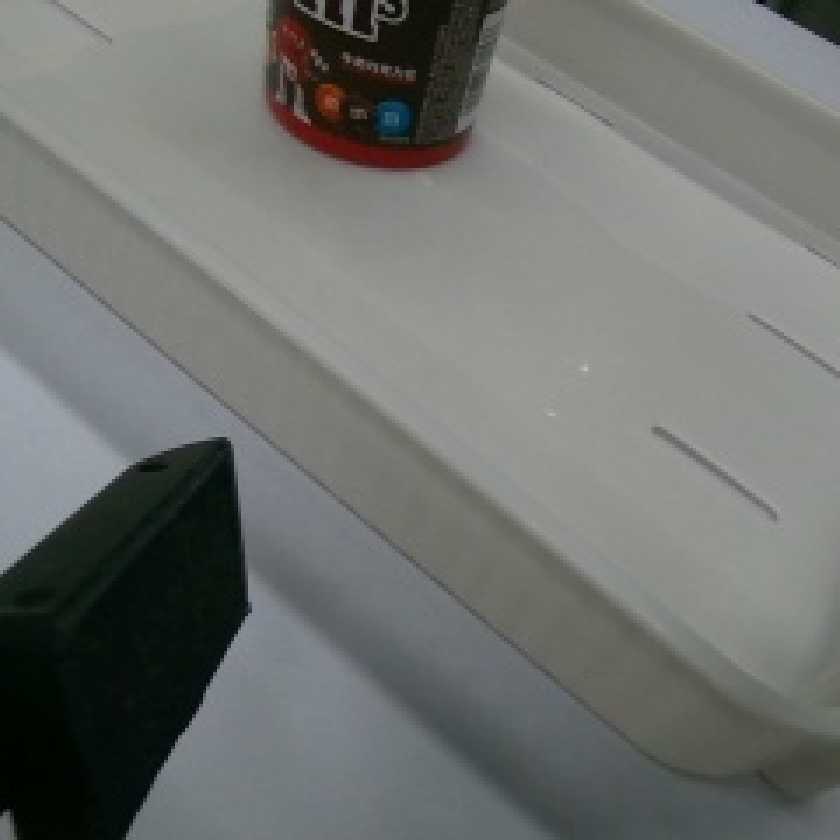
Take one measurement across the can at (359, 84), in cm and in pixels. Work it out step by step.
True span ≈ 6.2 cm
Edges: (267, 84), (484, 84)
Span in the image = 484 − 267 = 217 px
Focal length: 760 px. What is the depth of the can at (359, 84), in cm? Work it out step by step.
Distance = focal length × true span / span in the image = 760 × 6.2 / 217 = 21.7 cm
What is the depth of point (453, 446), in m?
0.122
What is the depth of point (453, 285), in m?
0.201
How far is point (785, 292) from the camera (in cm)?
23.7
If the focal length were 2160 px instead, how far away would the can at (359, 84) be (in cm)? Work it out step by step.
Distance = focal length × true span / span in the image = 2160 × 6.2 / 217 = 61.7 cm
